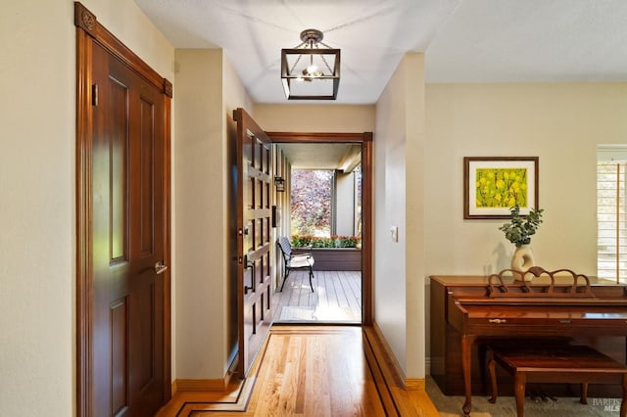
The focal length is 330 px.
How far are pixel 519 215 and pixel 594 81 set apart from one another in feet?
4.32

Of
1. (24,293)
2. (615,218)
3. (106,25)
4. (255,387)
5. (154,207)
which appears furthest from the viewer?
(615,218)

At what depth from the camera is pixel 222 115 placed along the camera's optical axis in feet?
7.68

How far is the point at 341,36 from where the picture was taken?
2135mm

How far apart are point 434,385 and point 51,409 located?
237 cm

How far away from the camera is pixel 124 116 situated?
1.73 metres

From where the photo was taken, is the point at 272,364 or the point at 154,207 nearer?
the point at 154,207

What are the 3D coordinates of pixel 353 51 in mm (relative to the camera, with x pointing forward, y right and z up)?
(2340, 284, 1125)

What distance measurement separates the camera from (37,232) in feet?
3.82

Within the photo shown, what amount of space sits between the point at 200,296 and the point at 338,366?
1.29 meters

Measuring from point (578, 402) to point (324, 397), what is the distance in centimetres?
181

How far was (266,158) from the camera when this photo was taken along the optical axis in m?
3.39

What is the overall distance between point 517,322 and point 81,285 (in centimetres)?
242

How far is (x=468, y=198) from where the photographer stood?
108 inches

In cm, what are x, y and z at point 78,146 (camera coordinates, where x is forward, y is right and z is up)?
(136, -98, 26)

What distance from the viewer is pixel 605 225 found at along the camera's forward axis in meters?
2.87

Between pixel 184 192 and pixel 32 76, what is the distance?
1.23m

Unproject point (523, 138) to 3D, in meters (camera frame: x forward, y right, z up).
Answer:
(2.76, 1.77, 0.59)

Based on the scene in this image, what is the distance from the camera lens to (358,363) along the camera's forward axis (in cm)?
278

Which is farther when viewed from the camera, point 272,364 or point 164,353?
point 272,364

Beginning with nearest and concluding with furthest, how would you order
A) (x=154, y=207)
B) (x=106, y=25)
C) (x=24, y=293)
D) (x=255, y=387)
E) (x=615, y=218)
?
(x=24, y=293) < (x=106, y=25) < (x=154, y=207) < (x=255, y=387) < (x=615, y=218)

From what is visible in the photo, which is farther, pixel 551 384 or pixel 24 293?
pixel 551 384

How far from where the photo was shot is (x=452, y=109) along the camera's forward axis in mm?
2785
